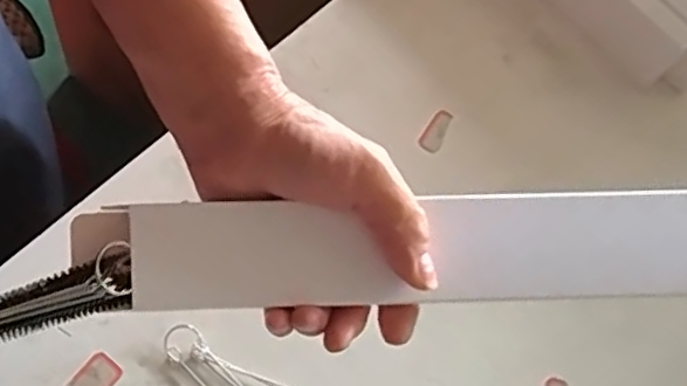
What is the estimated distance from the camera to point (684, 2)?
578 millimetres

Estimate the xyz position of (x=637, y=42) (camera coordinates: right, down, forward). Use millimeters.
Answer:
(199, -105, 592)

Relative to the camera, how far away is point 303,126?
33.7 centimetres

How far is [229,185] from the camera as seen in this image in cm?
35.0

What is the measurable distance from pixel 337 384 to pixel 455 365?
0.079 m

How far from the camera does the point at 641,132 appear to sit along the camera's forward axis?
59.3 cm

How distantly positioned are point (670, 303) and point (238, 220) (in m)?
0.321

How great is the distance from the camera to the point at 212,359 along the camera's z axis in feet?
1.505

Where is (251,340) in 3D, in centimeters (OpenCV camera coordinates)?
(-6.2, 9.9, 47.7)

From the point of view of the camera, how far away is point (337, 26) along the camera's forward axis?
0.596 meters

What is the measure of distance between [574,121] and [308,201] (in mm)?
307

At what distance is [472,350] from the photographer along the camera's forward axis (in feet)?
1.652

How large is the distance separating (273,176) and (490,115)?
0.287 metres

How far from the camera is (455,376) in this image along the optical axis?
0.493 m

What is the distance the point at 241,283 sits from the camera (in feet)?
1.129

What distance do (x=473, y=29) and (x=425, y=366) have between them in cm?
26.5

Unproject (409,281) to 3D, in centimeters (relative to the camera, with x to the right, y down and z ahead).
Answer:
(2.8, 4.2, 35.2)
